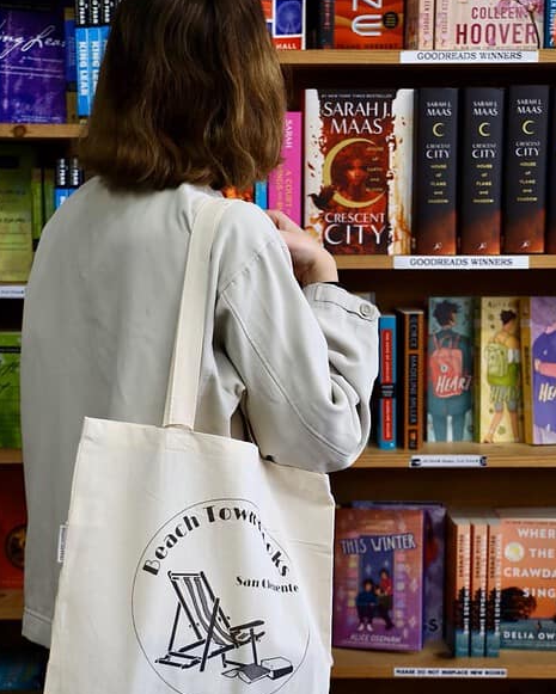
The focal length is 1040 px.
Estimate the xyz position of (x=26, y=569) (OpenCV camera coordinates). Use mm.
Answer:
(-332, 294, 1370)

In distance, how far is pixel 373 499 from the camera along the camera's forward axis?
2.39 m

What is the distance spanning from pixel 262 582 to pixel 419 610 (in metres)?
1.09

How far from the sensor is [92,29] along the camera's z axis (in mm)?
1956

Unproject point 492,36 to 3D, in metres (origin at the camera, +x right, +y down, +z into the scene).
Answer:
(0.42, -0.61, 2.02)

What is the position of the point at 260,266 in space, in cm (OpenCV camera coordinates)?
(-2, -9, 115)

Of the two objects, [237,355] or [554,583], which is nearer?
[237,355]

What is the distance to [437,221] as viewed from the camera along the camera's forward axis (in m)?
2.04

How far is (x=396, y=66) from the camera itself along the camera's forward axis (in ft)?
6.96

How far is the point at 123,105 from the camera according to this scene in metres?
1.22

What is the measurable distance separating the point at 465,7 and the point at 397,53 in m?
0.17

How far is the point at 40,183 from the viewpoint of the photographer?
2.06m

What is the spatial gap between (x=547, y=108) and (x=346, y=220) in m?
0.45

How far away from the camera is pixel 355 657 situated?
2.14m

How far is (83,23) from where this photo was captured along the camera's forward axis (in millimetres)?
1956

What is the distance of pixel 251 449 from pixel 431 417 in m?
1.08

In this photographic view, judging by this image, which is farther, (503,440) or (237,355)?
(503,440)

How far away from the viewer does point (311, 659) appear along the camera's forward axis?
1174mm

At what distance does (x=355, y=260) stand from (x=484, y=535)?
0.63 meters

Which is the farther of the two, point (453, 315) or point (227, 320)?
point (453, 315)

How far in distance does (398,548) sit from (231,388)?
3.61 feet
